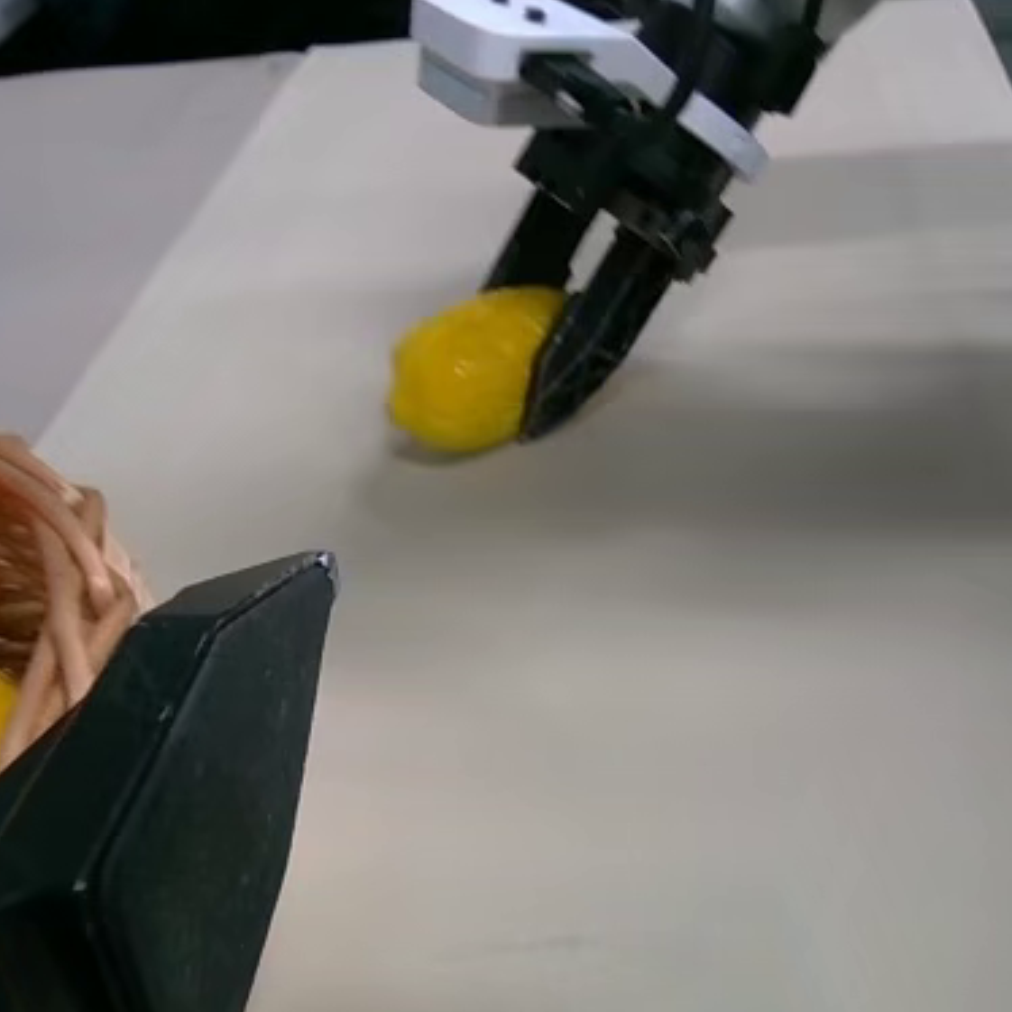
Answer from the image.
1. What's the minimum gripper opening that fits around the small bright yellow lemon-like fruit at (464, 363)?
4.4 cm
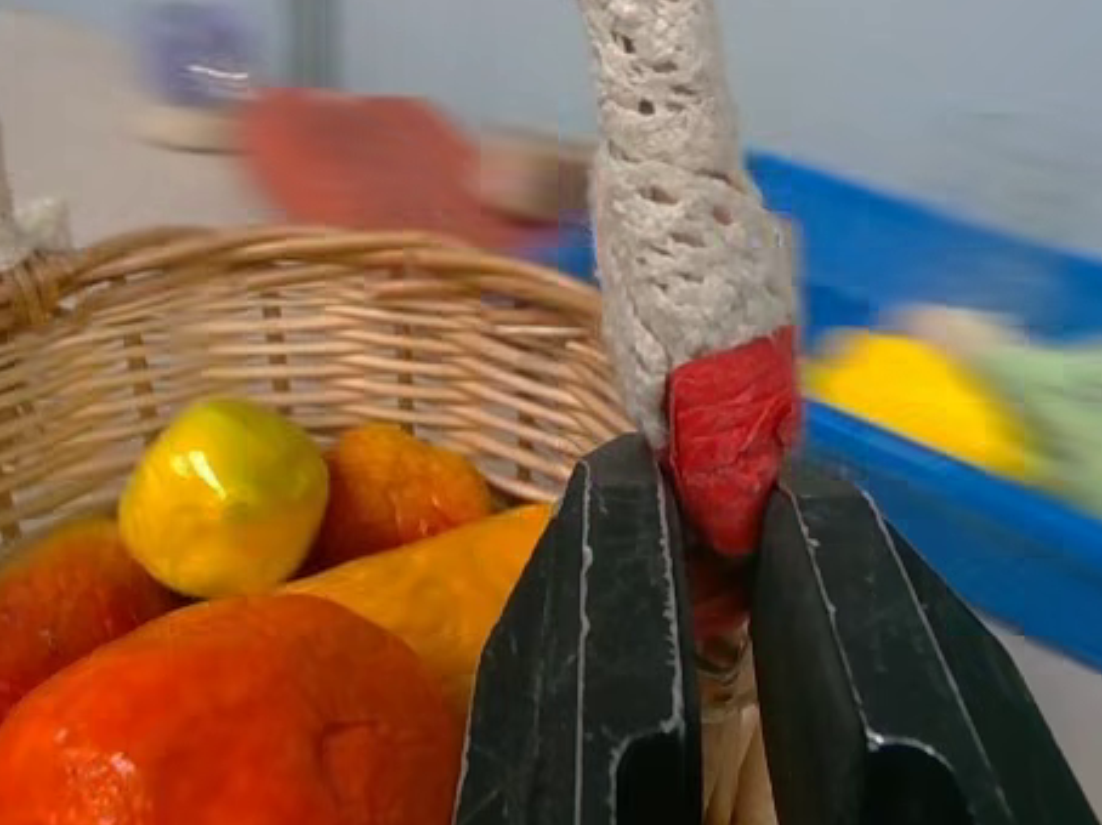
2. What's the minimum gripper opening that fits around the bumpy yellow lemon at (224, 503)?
3.7 cm
